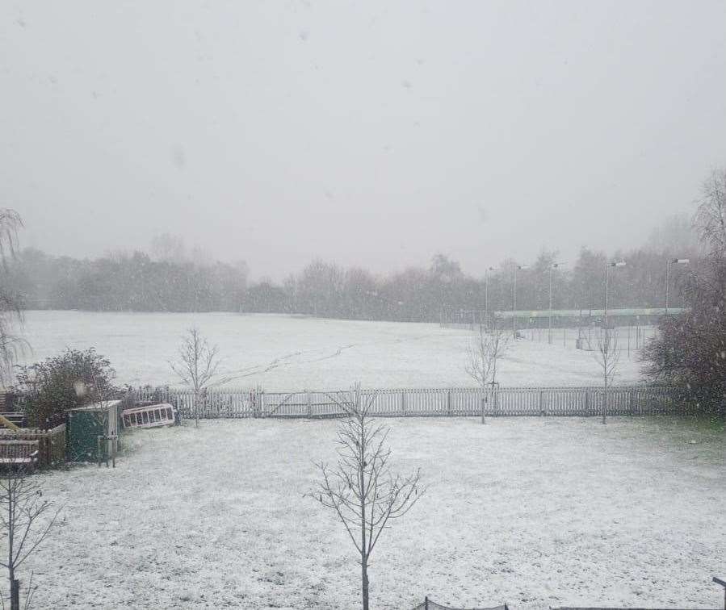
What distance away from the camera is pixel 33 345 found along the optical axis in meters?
46.8

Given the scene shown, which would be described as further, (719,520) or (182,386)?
(182,386)

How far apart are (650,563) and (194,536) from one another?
30.9ft

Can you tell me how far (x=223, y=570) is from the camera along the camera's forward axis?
1016cm

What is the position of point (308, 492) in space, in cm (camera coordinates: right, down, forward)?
(-149, 509, 1427)

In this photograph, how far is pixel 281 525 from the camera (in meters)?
12.2

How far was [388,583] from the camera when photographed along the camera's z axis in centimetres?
970

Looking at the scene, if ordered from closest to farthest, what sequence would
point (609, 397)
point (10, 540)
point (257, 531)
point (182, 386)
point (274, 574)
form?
point (10, 540), point (274, 574), point (257, 531), point (609, 397), point (182, 386)

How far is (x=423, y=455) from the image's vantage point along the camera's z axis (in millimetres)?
17578

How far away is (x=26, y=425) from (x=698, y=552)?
20.9 m

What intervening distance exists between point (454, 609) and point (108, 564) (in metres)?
6.90

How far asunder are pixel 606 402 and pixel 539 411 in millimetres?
2851

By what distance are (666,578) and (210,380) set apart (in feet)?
89.3

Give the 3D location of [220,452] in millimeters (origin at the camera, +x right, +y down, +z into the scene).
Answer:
(-4919, 5072, 18125)

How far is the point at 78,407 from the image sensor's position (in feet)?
57.3

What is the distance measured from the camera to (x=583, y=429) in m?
21.1

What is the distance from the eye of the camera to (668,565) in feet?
33.6

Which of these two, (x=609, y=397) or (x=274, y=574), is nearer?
(x=274, y=574)

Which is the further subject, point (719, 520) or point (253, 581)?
point (719, 520)

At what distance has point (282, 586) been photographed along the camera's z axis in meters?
9.60

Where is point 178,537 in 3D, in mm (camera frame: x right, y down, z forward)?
(-4026, 5094, 11516)

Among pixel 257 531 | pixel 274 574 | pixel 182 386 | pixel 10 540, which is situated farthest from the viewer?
pixel 182 386

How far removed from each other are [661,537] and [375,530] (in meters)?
6.19
